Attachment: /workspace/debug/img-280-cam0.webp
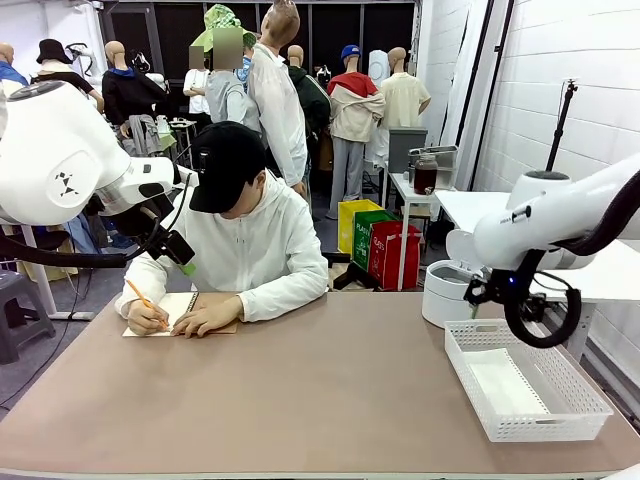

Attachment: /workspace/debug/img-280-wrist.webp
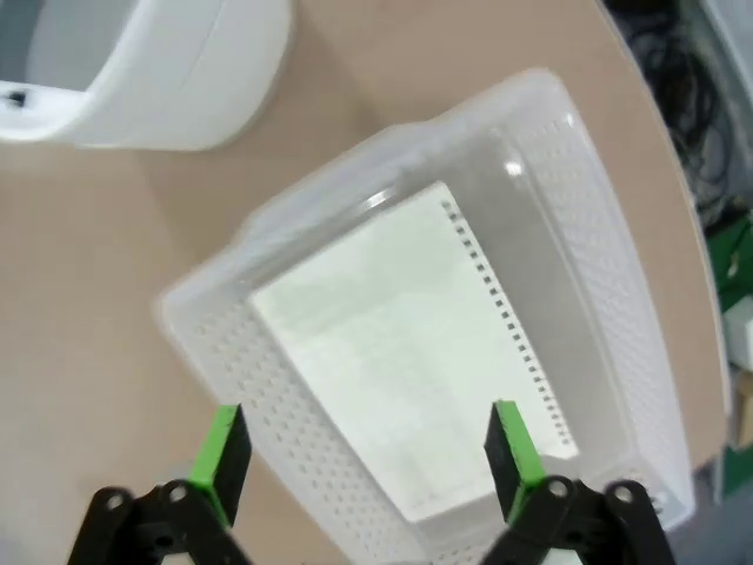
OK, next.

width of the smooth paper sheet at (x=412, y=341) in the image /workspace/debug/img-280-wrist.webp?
13.8 centimeters

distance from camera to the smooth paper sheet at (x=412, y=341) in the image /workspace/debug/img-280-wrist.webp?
26.2 centimeters

